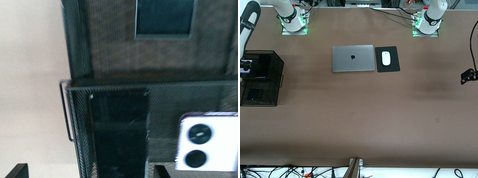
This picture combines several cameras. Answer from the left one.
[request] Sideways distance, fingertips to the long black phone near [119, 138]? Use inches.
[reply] 1.1 to the right
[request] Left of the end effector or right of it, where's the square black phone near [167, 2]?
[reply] right
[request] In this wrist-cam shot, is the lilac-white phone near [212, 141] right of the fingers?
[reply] yep
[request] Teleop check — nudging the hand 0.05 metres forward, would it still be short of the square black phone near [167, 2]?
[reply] yep
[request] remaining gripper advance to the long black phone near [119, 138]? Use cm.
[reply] 11.8
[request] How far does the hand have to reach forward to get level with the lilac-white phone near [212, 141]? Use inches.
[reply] 4.1
